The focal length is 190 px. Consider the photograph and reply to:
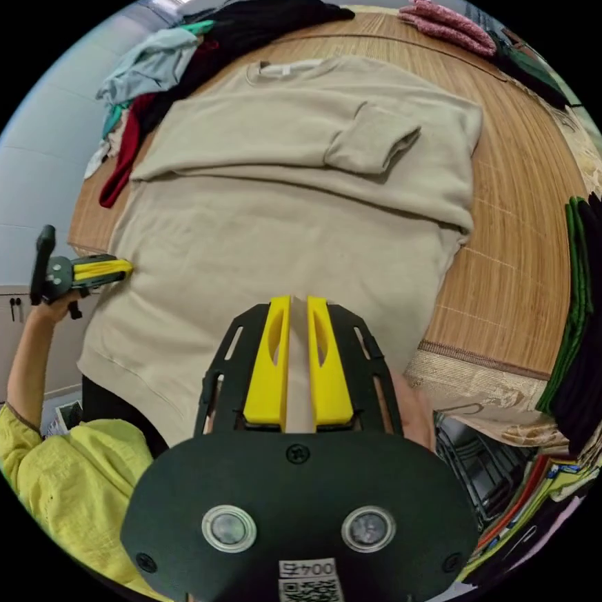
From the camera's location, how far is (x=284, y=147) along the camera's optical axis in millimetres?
194

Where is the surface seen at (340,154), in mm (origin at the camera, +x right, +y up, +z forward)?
(43, 159, 172)

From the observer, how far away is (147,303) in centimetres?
29.5

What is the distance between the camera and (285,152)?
0.192 meters

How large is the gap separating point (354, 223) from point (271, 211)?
10.0 cm

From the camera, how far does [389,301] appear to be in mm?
172

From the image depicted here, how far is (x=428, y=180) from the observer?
0.151 metres

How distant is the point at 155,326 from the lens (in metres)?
0.289

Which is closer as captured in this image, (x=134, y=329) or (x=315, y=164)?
(x=315, y=164)

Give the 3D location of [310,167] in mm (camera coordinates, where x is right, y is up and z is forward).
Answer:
(12, 158, 196)

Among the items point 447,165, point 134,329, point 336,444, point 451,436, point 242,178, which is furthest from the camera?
point 451,436

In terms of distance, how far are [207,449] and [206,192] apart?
0.319 m

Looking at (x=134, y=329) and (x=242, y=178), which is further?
(x=134, y=329)

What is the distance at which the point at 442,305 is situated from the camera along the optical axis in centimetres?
17.3

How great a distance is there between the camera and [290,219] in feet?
0.699

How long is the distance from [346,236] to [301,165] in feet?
0.345

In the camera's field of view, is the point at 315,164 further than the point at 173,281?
No

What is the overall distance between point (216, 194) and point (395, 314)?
28.2cm

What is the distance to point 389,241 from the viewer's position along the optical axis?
180 millimetres

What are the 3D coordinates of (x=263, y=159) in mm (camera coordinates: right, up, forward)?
(-47, 178, 202)

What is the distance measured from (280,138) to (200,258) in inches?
7.70

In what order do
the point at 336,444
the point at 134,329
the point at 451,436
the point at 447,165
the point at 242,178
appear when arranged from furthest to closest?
the point at 451,436 → the point at 134,329 → the point at 242,178 → the point at 447,165 → the point at 336,444

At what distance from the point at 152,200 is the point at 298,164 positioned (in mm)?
323
